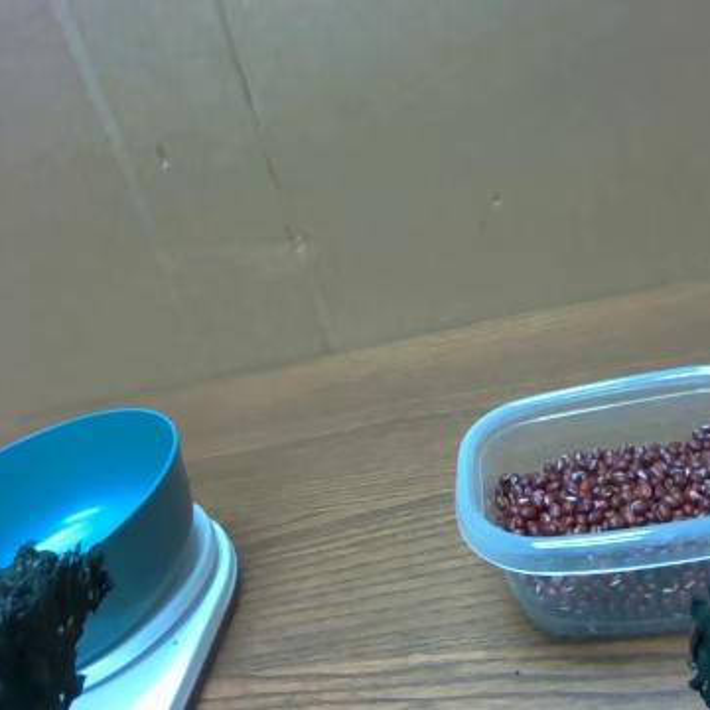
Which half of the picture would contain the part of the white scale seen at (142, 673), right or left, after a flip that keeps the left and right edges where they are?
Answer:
left
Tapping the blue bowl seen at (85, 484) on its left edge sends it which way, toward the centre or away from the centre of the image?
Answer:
toward the centre
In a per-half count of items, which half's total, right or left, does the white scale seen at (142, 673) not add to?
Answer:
right
